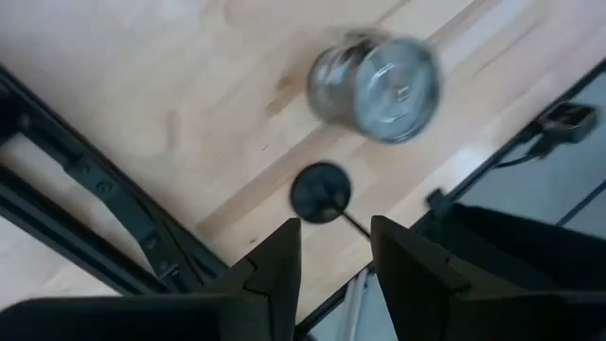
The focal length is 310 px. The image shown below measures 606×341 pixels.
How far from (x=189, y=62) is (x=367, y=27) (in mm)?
164

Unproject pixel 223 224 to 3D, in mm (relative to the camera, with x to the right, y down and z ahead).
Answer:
(-79, 49, 297)

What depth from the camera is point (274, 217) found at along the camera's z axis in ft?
1.033

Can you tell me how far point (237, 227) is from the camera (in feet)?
0.994

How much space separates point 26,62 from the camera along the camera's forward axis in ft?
0.676

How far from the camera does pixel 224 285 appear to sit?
6.1 cm

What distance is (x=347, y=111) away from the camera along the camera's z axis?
0.223 meters

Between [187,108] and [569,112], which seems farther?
[569,112]

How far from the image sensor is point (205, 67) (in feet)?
0.813

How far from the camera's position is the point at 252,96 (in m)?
0.268

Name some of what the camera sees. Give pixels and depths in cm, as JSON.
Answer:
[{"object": "silver holder", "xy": [375, 78], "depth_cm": 20.5}]

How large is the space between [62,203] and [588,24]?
615mm

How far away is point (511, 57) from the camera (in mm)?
363

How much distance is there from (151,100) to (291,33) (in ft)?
0.419

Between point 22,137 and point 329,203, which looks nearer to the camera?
point 22,137

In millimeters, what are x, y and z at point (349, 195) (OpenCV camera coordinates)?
(48, 23, 335)

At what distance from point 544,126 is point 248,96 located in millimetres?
373

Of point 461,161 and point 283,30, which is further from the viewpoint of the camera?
point 461,161
